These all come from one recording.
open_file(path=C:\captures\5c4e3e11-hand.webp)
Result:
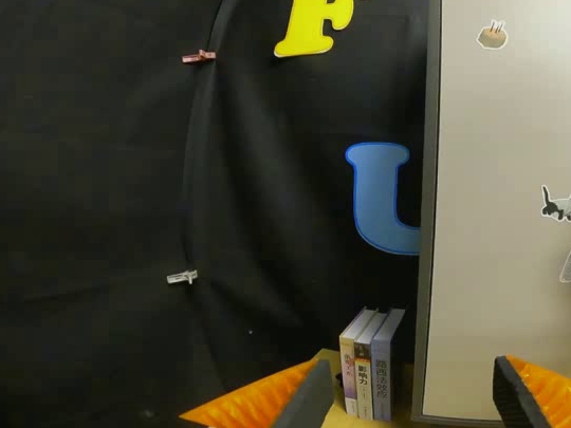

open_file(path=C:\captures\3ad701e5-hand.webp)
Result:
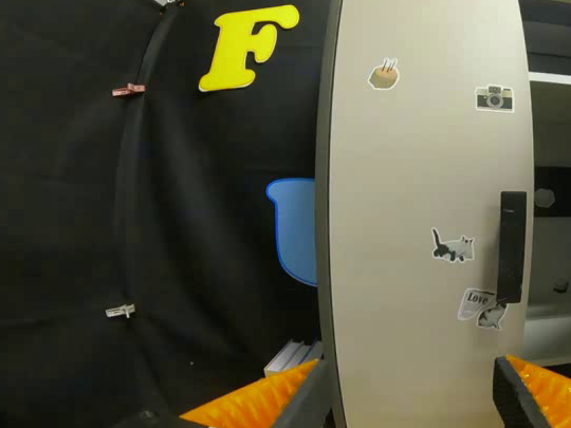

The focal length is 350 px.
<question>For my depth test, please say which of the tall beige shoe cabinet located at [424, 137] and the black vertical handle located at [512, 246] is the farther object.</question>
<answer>tall beige shoe cabinet</answer>
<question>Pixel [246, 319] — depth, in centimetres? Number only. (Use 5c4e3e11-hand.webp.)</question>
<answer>102.4</answer>
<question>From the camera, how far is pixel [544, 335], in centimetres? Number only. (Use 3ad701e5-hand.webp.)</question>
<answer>40.8</answer>
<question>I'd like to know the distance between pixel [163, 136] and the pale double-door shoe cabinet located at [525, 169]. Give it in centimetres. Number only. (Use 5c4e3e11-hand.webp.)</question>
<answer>82.4</answer>
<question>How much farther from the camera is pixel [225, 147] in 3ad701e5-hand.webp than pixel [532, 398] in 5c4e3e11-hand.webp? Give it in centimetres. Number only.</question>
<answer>81.3</answer>
